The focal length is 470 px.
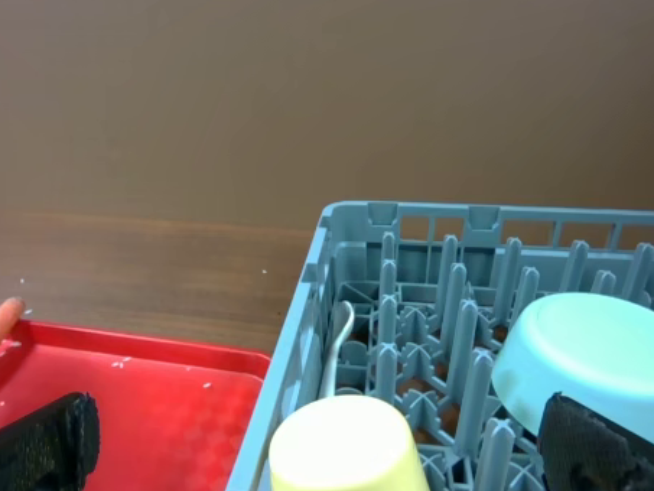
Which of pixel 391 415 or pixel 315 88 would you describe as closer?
pixel 391 415

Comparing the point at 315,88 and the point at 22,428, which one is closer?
the point at 22,428

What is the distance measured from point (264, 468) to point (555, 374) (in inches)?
6.43

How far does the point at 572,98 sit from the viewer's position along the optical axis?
1.719 ft

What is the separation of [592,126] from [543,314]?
34.2 centimetres

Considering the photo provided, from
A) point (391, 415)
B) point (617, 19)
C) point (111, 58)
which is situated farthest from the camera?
point (111, 58)

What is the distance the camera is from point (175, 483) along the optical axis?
0.287 metres

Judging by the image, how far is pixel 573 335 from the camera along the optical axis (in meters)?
0.271

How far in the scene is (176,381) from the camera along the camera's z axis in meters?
0.369

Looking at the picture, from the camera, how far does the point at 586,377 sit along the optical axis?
0.245 m

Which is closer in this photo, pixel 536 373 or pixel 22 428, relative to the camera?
pixel 22 428

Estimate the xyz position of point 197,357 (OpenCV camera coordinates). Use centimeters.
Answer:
(-10.8, 9.3, 38.5)

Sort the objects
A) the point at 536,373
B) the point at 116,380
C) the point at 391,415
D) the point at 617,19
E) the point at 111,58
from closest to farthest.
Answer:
the point at 391,415, the point at 536,373, the point at 116,380, the point at 617,19, the point at 111,58

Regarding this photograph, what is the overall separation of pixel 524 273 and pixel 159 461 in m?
0.287

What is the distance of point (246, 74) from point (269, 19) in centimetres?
7.0

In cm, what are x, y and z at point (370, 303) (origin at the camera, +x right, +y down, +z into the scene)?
(4.1, 5.6, 44.9)

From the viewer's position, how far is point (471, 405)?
0.276m

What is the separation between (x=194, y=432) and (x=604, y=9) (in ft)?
1.826

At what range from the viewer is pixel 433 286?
450mm

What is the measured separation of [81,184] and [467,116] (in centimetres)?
55.2

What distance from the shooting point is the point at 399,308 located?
43.7cm

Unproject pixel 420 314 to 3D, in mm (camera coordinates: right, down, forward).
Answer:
(79, 58, 398)

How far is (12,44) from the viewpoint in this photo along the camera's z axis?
618mm
